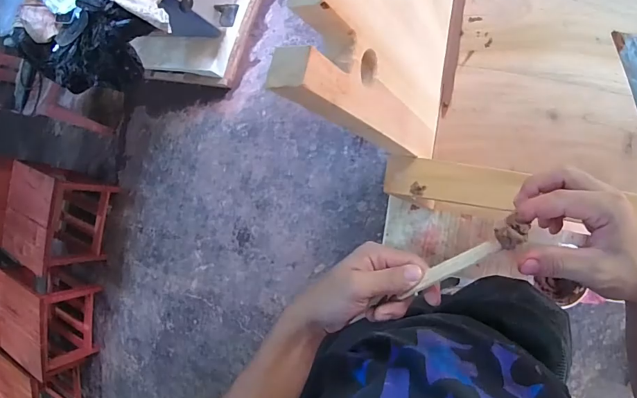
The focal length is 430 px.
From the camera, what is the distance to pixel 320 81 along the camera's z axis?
0.23 meters

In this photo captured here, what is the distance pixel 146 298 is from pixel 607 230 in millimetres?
2042

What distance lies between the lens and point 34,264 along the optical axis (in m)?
1.60

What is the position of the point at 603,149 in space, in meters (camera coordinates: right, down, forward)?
(0.314, -0.064, 0.399)

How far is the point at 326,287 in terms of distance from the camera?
361mm

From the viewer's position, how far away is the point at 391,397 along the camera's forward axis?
34.2 centimetres

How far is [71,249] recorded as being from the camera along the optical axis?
2150 millimetres

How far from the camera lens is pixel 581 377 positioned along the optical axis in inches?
49.19

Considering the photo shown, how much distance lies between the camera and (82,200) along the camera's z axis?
2.21 metres

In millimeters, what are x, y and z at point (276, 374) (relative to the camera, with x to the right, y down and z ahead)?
(-46, 167, 387)

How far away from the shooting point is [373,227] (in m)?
1.52

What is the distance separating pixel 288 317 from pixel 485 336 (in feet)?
0.72

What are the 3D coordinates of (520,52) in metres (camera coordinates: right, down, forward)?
(0.225, -0.177, 0.436)

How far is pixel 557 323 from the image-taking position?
0.44 m
